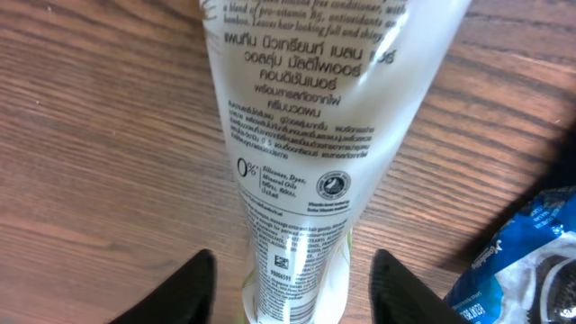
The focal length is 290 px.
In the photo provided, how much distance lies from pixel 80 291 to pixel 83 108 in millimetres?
201

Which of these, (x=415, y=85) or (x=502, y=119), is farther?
(x=502, y=119)

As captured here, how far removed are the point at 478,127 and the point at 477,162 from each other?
0.050 ft

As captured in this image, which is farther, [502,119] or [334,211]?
[502,119]

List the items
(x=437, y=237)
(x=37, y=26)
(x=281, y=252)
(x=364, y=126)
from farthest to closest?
(x=437, y=237) → (x=37, y=26) → (x=281, y=252) → (x=364, y=126)

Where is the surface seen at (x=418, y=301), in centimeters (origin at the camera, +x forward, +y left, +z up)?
(6.1, -2.7, -2.9)

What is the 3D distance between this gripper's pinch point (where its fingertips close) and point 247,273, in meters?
0.095

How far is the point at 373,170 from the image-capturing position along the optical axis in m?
0.072

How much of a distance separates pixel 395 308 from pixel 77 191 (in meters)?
0.171

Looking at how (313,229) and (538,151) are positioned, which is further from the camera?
(538,151)

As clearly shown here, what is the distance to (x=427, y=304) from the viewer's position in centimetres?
5.9

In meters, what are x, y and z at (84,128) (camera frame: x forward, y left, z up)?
(0.130, 0.092, 0.016)

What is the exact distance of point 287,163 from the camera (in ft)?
0.216

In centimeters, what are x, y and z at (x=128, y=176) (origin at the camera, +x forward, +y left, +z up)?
(14.5, 8.0, -0.7)

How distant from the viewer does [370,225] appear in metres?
0.135

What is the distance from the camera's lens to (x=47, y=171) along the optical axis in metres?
0.154

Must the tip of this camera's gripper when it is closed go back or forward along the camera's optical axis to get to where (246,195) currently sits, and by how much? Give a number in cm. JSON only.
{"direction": "back", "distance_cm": 1.7}

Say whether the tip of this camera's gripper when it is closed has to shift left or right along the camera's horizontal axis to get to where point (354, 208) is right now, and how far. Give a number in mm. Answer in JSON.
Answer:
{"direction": "right", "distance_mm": 18}

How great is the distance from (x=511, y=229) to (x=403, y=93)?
0.089 meters

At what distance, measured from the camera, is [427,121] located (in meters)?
0.100

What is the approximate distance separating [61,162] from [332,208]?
148mm

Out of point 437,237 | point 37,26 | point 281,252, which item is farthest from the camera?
point 437,237

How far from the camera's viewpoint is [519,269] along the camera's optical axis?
10.7 cm

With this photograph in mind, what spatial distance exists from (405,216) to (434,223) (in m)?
0.013

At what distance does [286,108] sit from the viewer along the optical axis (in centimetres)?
5.9

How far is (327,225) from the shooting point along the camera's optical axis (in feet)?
0.250

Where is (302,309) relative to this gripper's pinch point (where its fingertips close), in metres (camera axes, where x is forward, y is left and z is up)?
(0.006, -0.006, -0.017)
